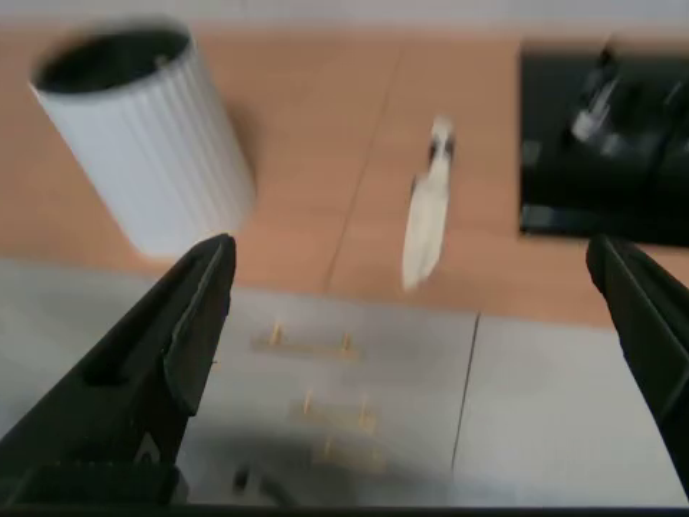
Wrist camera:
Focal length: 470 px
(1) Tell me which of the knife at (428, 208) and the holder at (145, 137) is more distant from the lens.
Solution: The knife is more distant.
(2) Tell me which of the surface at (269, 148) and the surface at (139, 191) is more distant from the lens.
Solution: The surface at (269, 148) is more distant.
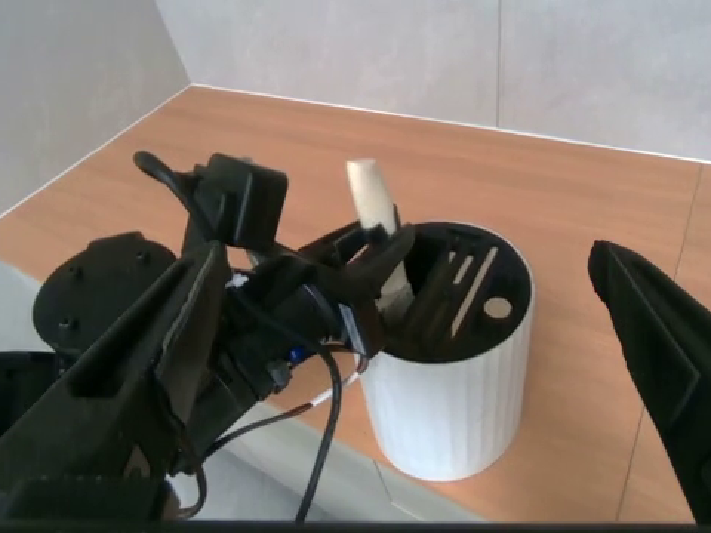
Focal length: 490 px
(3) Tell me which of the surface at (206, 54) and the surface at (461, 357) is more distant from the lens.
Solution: The surface at (206, 54) is more distant.
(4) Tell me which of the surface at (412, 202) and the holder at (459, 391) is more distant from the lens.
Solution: The surface at (412, 202) is more distant.
